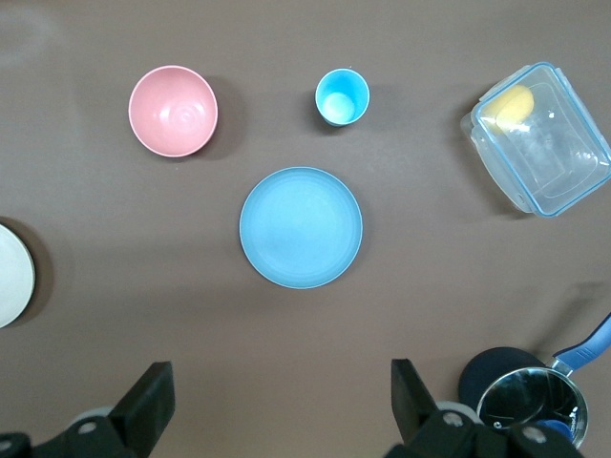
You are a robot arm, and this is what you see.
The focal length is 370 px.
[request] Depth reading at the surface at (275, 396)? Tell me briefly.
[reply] 654 millimetres from the camera.
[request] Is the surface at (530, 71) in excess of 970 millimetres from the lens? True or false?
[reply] false
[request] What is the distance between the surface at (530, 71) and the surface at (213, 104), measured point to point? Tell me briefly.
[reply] 483 millimetres or so.
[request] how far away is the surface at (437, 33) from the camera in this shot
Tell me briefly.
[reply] Somewhere near 590 millimetres.
